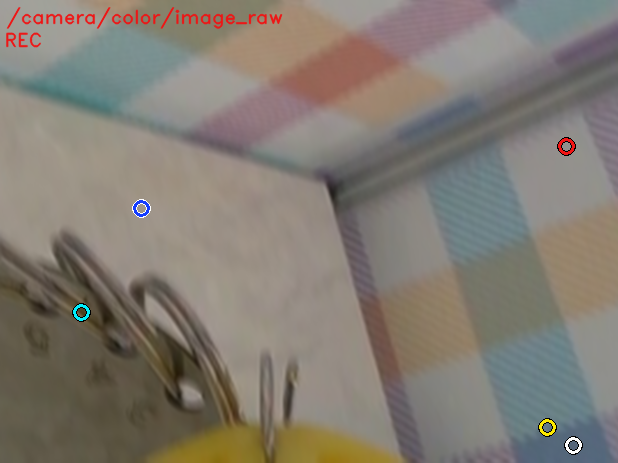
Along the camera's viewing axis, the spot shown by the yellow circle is 86.3 cm out.
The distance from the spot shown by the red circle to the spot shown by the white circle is 27.6 cm.
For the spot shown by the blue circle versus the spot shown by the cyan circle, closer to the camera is the spot shown by the cyan circle.
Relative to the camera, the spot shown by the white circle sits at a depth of 85.0 cm.
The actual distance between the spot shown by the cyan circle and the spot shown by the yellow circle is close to 80.0 cm.
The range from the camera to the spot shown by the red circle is 87.9 cm.
